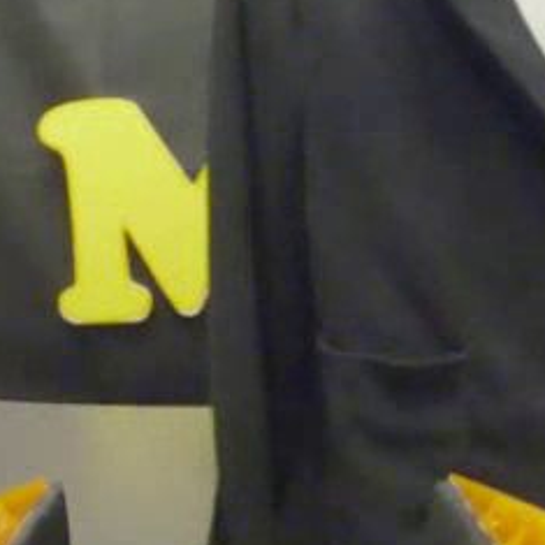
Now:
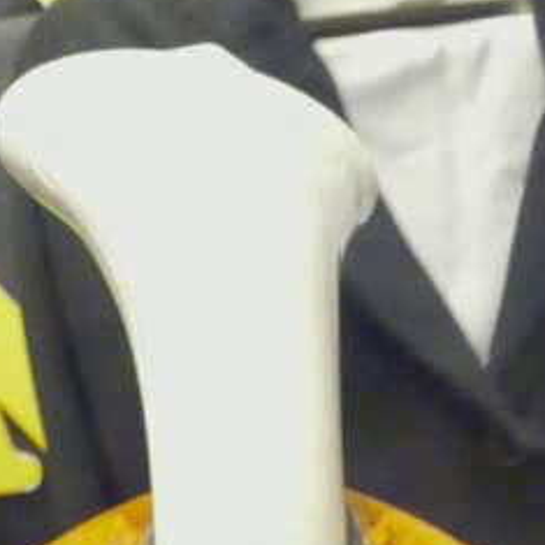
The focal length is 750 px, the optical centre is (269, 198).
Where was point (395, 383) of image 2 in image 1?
[502, 121]
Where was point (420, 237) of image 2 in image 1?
[540, 32]
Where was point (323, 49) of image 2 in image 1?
out of view
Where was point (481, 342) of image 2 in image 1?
out of view
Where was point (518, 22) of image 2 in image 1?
out of view
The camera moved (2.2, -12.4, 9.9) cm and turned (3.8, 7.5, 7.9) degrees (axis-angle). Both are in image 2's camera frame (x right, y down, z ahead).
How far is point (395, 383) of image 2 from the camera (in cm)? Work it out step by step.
In image 1: (502, 121)
Lens distortion: too large to triangulate
Depth by eye ≈ 33.4 cm
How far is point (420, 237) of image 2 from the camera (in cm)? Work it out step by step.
In image 1: (540, 32)
Lens distortion: too large to triangulate
Depth by eye ≈ 35.1 cm
